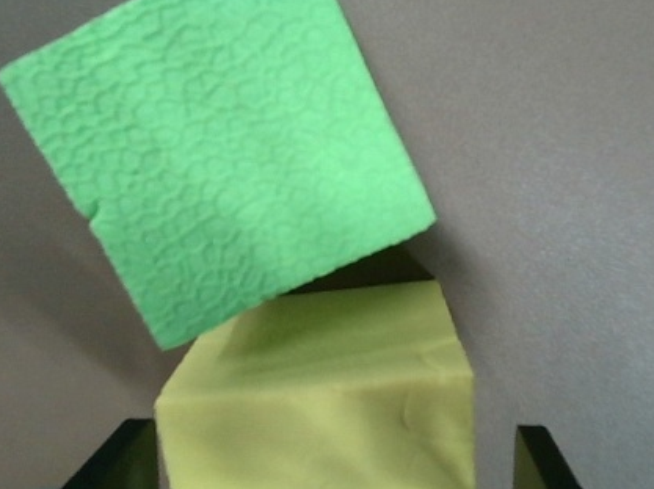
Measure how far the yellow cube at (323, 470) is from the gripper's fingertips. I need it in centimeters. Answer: 5
